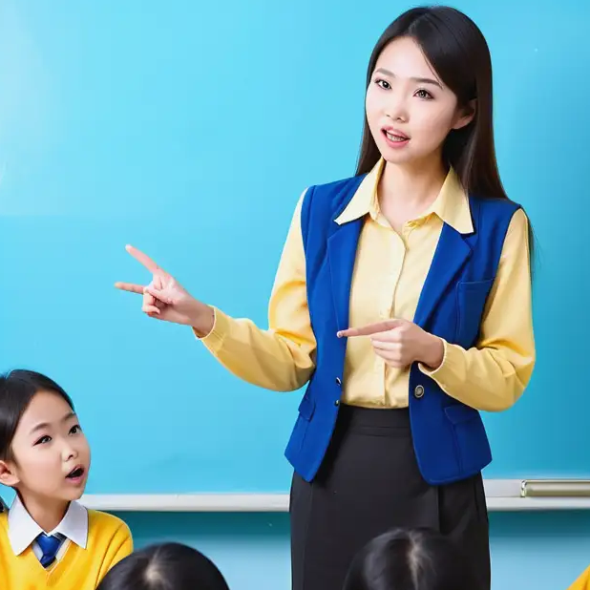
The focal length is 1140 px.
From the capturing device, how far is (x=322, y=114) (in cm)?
270

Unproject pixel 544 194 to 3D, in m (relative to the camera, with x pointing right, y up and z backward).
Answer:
(0.59, 0.24, -2.69)

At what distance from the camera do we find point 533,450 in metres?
2.69

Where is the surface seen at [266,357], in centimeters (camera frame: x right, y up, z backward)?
(-5, -11, -202)

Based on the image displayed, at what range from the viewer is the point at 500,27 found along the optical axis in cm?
267

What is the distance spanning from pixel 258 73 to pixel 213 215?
1.15 feet

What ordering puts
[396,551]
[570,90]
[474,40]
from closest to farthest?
[396,551], [474,40], [570,90]

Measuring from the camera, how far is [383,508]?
1.99 m

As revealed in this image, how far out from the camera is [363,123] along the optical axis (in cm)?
269

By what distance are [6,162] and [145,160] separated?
1.08 ft

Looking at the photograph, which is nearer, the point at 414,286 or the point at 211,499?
the point at 414,286

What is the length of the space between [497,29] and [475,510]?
122 centimetres

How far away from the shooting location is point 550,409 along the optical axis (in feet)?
8.82

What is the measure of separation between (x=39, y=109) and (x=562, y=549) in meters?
1.64

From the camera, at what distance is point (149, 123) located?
2705 mm

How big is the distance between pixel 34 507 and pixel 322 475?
552mm

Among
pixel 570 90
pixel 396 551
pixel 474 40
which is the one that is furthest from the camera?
pixel 570 90

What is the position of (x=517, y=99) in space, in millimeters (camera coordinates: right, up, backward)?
(525, 459, -2675)

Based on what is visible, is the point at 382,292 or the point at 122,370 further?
the point at 122,370

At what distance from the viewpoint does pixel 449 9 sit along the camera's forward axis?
2003 mm

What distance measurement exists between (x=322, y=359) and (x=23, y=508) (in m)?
0.63

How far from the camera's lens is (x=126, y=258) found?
8.91 ft

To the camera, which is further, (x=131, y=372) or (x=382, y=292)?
(x=131, y=372)
